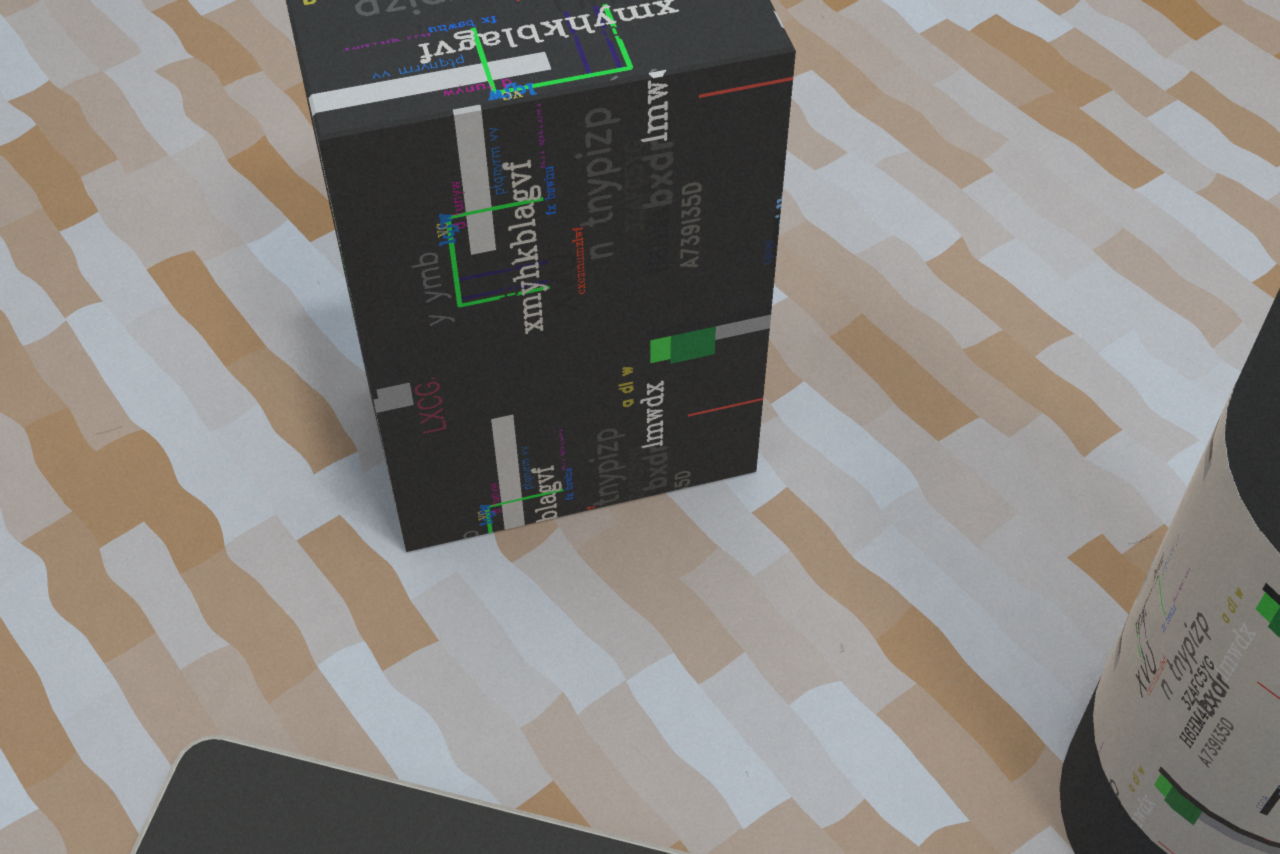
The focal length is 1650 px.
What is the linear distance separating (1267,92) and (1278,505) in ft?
1.13

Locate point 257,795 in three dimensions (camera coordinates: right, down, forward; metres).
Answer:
(-0.095, 0.092, 0.411)

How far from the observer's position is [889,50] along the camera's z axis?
59.2cm

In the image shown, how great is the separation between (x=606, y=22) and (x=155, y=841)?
22.5cm

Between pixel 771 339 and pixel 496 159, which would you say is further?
pixel 771 339

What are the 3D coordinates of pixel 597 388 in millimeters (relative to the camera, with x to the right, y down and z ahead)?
(-11, -10, 428)

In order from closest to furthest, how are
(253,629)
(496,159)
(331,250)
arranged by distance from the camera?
(496,159), (253,629), (331,250)

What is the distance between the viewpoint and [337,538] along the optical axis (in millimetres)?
467

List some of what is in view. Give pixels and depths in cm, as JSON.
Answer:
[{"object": "box", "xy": [553, 242], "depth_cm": 38.1}]

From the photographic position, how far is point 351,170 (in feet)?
1.14

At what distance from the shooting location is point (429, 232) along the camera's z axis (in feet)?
1.21

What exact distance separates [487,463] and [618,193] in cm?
9.8

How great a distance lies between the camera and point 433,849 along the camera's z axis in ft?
1.32

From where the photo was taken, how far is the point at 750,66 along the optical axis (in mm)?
355

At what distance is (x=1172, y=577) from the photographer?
0.33 meters

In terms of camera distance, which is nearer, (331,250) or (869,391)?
(869,391)

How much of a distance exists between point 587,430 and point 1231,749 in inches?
7.29

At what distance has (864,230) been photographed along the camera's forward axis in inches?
21.21
